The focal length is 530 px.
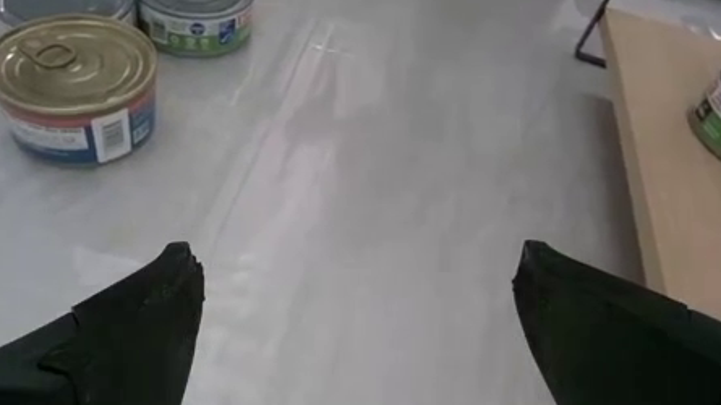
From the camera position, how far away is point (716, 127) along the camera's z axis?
32.6cm

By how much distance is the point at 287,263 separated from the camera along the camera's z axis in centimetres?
26.9

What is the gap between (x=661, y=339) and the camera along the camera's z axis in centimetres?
7.1

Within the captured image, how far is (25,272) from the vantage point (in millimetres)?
228

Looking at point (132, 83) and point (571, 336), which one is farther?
point (132, 83)

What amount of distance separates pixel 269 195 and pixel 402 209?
0.256ft

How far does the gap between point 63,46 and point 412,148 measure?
217 millimetres

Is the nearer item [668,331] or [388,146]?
[668,331]

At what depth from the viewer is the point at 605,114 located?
0.427 metres

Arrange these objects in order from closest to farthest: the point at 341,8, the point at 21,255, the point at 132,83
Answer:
the point at 21,255
the point at 132,83
the point at 341,8

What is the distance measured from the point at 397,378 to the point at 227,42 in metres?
0.256

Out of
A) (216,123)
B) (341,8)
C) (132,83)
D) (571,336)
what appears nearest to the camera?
(571,336)

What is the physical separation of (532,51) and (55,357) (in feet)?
1.562

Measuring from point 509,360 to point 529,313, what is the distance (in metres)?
0.173

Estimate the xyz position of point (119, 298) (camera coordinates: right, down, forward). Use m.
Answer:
(-0.036, 0.014, 0.076)

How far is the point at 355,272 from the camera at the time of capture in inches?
10.83

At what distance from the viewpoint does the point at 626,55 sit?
397 mm

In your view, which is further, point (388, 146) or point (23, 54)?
point (388, 146)

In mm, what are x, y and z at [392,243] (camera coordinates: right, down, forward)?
(17, 22, 293)

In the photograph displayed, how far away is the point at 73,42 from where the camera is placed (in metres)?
0.272

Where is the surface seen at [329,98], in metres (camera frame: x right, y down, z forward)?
(-0.022, -0.073, 0.365)

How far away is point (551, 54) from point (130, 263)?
1.293 ft

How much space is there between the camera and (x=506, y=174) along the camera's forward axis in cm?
35.3
